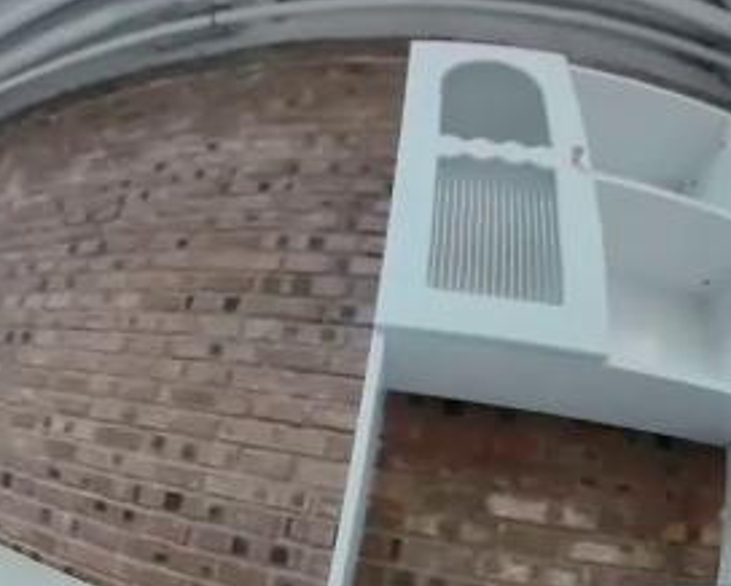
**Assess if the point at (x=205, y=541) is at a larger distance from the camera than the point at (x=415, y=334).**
Yes

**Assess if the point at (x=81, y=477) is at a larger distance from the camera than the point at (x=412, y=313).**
Yes

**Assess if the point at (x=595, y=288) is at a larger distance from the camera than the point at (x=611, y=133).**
No

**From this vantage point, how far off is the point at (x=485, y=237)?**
About 579 millimeters from the camera.

